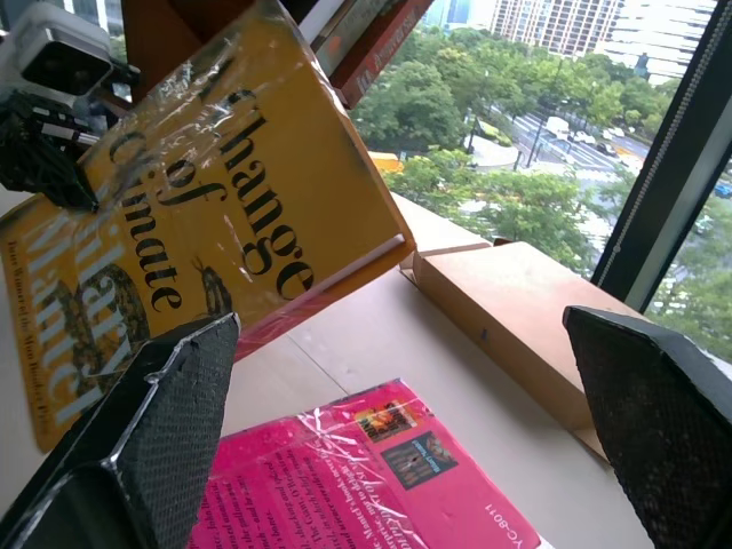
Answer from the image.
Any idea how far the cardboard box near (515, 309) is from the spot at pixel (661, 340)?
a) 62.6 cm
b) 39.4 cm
b
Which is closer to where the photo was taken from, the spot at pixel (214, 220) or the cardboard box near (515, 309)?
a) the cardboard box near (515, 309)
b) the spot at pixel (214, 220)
b
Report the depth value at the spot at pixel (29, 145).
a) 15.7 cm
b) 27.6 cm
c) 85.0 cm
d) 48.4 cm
b
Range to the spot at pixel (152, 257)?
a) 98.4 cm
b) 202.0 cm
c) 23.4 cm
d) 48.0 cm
c
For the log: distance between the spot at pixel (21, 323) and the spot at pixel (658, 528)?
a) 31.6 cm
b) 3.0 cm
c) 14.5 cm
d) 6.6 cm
a
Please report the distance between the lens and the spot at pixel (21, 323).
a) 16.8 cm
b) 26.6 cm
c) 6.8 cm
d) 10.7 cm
b
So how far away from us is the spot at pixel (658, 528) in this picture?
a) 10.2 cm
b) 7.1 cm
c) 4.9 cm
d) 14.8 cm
b
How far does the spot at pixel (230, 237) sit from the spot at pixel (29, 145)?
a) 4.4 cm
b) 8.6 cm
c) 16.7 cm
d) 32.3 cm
c
